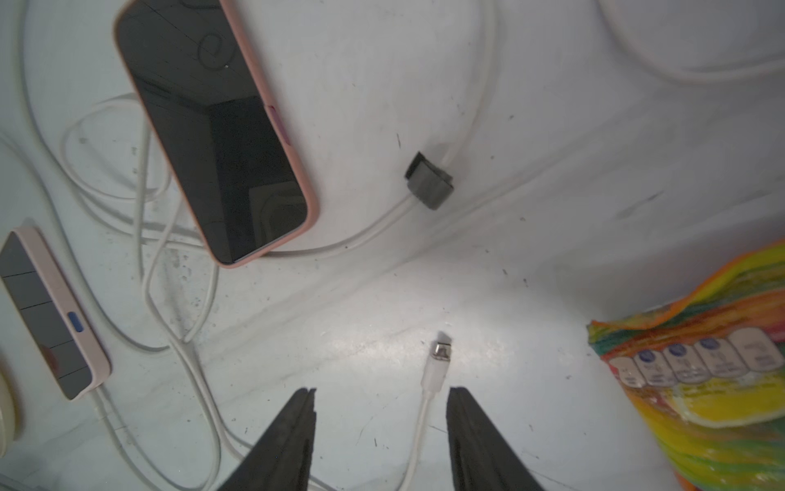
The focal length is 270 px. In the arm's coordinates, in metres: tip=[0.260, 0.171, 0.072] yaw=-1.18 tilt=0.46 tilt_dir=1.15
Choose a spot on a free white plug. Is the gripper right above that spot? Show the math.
Free white plug: at (438, 365)
Where the gripper would land: (417, 332)
Offset right in the picture ~ 0.012 m
Offset up in the picture ~ -0.016 m
Picture right, in the arm's axes = (cos(yaw), sin(yaw)) = (cos(-1.18), sin(-1.18)) = (0.381, -0.925)
Picture up, in the arm's axes = (-sin(yaw), cos(yaw)) = (0.925, 0.381)
Move = offset right * picture right + offset up * picture up = 0.012 * (0.381, -0.925) + (-0.016) * (0.925, 0.381) = (-0.010, -0.017) m
Goal = tip + move = (0.260, 0.171) + (-0.010, -0.017) = (0.250, 0.154) m
Distance to move = sqrt((-0.010)**2 + (-0.017)**2) = 0.01972 m
Lined up (within 0.02 m)? 0.01972 < 0.02, so yes
